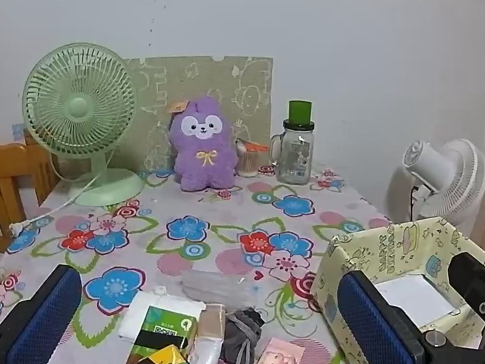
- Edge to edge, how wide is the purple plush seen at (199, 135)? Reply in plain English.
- Close to 13.1 cm.
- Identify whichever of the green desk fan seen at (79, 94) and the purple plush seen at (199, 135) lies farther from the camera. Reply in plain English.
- The more distant is the purple plush.
